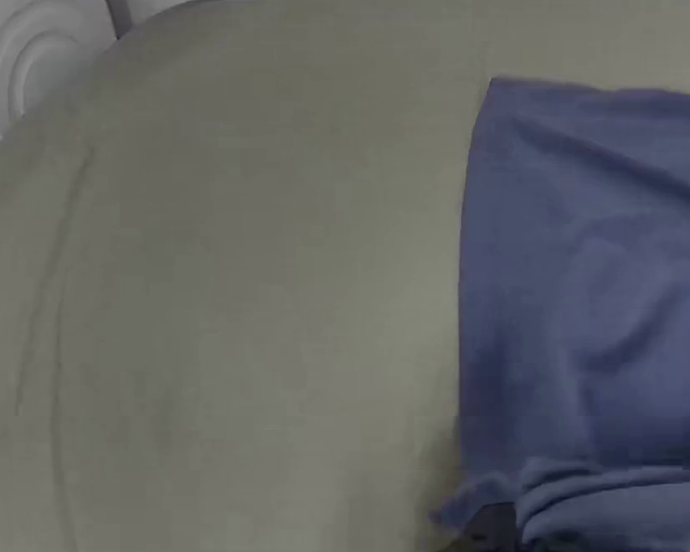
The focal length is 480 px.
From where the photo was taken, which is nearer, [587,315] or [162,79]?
[587,315]

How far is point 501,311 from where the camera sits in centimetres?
23.8

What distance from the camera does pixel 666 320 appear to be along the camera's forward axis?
199 mm

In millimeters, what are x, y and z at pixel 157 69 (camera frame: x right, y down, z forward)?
(-315, -313, 690)

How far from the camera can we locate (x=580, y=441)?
18.2 centimetres

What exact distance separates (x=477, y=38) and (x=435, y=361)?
1.478ft

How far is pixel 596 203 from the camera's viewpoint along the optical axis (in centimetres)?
26.3

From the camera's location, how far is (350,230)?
313 millimetres

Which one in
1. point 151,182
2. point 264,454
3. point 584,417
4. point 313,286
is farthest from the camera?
point 151,182

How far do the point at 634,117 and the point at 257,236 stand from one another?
302 mm

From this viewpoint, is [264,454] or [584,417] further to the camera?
[264,454]

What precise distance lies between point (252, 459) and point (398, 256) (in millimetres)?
141

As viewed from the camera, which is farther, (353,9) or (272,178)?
(353,9)

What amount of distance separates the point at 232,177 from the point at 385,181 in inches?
5.39

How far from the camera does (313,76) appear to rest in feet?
1.666

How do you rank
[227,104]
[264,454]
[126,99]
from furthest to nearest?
1. [126,99]
2. [227,104]
3. [264,454]

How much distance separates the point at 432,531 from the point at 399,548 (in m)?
0.016

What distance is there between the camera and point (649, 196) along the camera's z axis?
25.5 centimetres

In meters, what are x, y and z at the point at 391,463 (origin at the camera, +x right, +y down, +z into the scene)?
(0.017, 0.084, 0.204)

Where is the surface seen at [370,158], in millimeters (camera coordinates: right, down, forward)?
(17, -90, 365)

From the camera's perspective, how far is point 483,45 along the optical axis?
0.502 m

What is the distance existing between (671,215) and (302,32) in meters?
0.591

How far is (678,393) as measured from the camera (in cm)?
17.9
